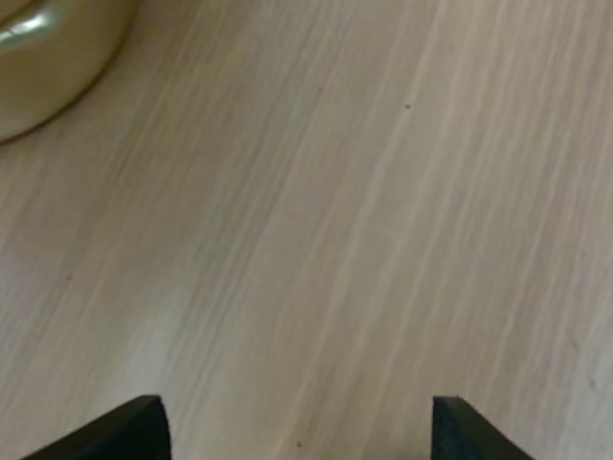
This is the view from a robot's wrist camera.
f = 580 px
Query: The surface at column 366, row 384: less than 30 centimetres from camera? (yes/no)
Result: yes
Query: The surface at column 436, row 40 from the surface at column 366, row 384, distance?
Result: about 11.8 centimetres
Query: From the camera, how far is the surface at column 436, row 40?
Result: about 19.8 centimetres
